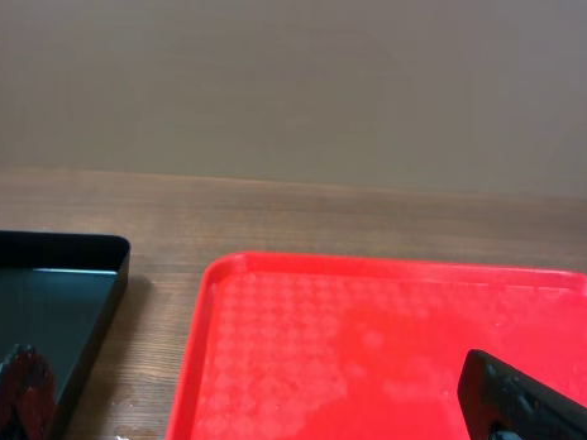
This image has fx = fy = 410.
end effector to the red tray at pixel (333, 339) axial: 193mm
the red tray at pixel (333, 339) left-right relation to gripper: right
